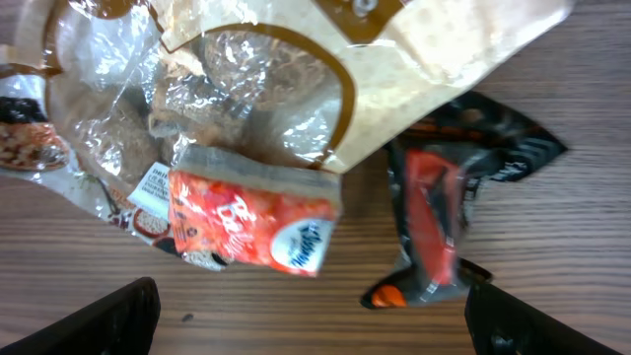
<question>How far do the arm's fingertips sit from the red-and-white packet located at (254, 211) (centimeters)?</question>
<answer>4.2 centimeters</answer>
